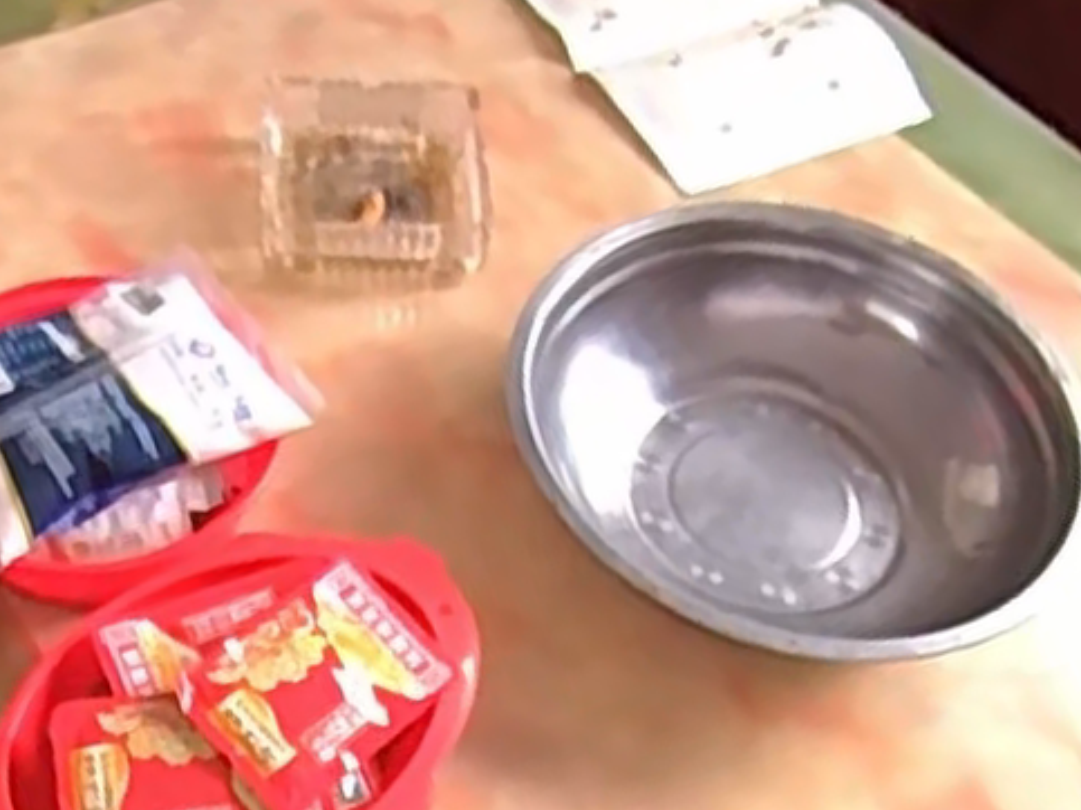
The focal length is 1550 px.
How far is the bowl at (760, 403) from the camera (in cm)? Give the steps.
Endpoints: (514, 430), (1080, 430)
Actual size: about 25.9 cm
Size in the image = 1080 - 514 = 566 px
Distance = focal length * actual size / size in the image = 1550 * 25.9 / 566 = 70.9 cm
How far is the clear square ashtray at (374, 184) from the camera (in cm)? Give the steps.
Endpoints: (260, 184), (488, 184)
Actual size: about 12.3 cm
Size in the image = 488 - 260 = 228 px
Distance = focal length * actual size / size in the image = 1550 * 12.3 / 228 = 83.6 cm
